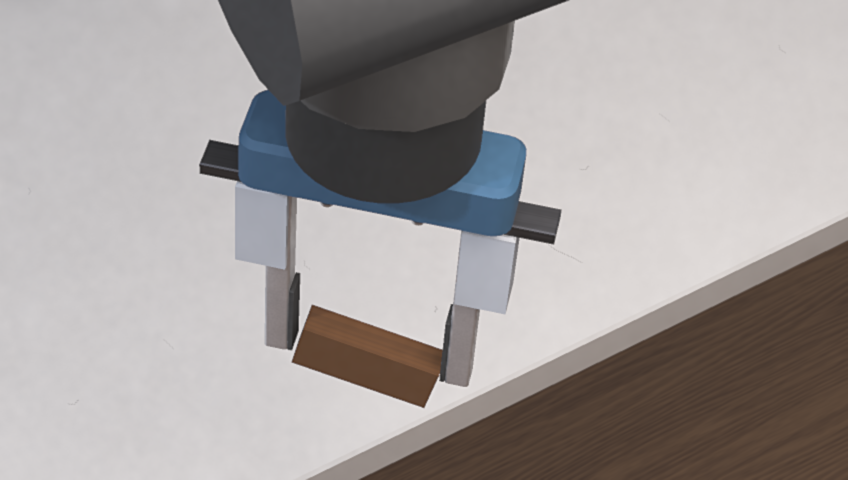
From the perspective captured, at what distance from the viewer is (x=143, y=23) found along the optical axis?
1.269 meters

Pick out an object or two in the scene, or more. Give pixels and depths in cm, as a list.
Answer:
- block (368,356): 86.9 cm

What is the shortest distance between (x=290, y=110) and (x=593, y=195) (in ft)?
1.496

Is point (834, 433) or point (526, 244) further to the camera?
point (834, 433)

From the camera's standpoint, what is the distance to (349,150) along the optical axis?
74.6cm

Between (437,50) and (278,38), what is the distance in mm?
56

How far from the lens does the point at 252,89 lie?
124.0cm

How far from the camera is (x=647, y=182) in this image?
120.1 centimetres

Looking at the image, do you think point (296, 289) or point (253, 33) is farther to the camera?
point (296, 289)

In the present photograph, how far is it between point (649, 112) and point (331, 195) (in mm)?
469

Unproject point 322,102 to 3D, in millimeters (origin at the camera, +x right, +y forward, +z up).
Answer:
(-34, 728, 46)

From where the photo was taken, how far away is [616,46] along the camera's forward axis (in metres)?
1.258

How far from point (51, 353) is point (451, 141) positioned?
0.447 meters

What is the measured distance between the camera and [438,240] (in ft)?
3.869

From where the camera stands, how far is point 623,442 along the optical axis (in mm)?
1830

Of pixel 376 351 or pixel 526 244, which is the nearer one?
pixel 376 351

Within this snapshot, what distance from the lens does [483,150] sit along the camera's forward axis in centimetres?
78.7

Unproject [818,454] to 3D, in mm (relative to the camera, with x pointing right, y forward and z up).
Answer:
(327, 1822, -178)
